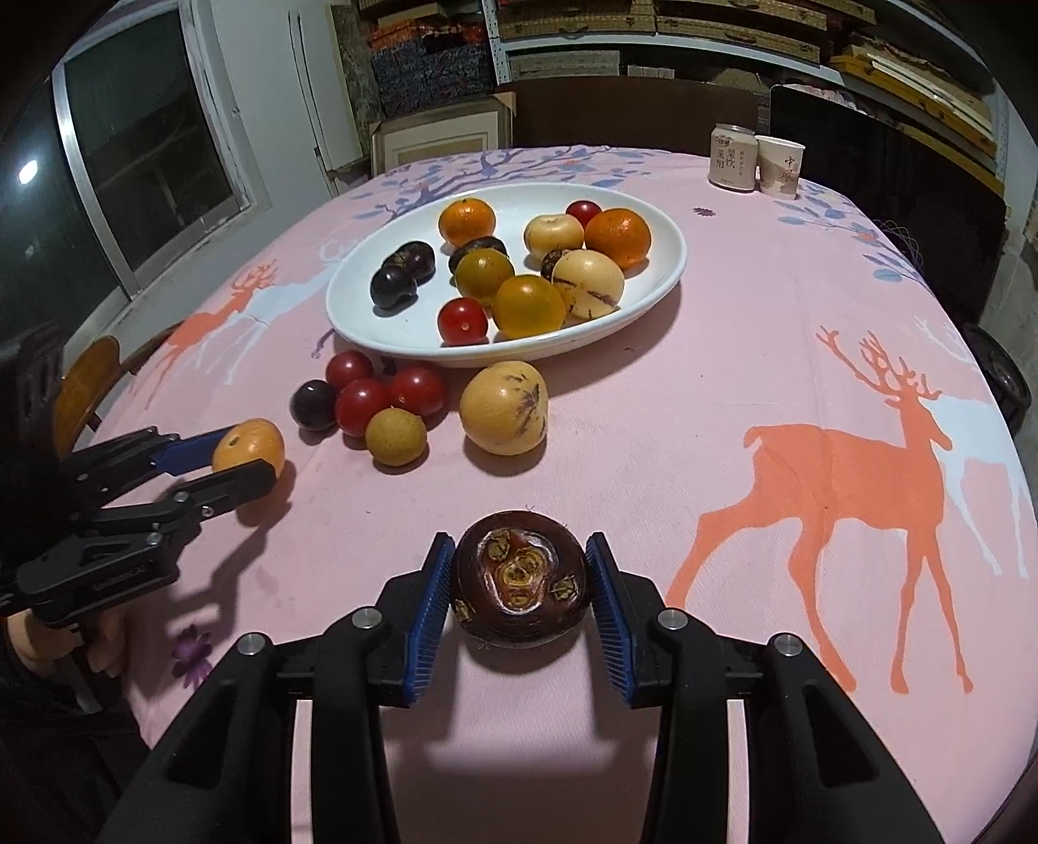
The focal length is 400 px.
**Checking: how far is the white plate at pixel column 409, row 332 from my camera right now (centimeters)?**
24.2

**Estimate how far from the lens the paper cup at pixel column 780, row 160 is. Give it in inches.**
13.2

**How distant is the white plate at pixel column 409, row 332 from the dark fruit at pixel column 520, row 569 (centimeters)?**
18.7

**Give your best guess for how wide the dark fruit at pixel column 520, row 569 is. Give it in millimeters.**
38

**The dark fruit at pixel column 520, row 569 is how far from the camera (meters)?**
0.105

